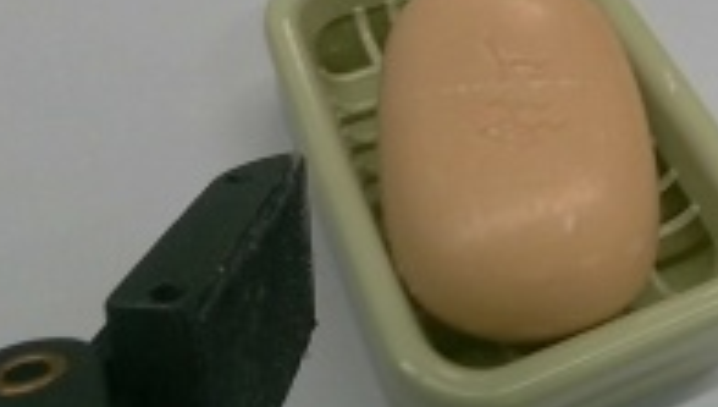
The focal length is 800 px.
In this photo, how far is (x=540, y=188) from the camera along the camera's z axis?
147 millimetres

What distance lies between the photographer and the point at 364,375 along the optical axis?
0.178 m

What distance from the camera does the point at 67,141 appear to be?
220 millimetres

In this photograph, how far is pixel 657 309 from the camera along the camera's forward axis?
0.145m

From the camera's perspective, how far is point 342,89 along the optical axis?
0.196 meters

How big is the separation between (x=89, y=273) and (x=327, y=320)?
0.059 metres

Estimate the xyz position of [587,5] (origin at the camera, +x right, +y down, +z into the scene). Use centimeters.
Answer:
(5.2, -4.5, 17.4)

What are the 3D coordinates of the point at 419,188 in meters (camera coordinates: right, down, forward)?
(0.012, -0.003, 0.154)

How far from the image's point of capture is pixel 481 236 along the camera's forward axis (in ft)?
0.480

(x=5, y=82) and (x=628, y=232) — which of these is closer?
(x=628, y=232)

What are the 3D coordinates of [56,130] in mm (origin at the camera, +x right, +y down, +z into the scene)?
(-79, -20, 222)

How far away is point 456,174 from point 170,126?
9.6 cm

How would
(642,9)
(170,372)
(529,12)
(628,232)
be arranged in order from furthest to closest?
(642,9) → (529,12) → (628,232) → (170,372)

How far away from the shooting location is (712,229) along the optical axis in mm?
160

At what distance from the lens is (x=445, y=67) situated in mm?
166

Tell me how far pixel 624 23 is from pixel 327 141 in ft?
0.247

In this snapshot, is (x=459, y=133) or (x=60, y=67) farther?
(x=60, y=67)

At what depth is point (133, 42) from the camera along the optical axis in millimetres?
236

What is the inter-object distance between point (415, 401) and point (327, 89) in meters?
0.080

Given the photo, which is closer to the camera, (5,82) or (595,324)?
(595,324)

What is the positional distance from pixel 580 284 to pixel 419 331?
0.103 feet

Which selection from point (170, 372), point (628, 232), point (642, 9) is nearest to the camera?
point (170, 372)

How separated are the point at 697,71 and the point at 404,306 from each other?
11.7 cm
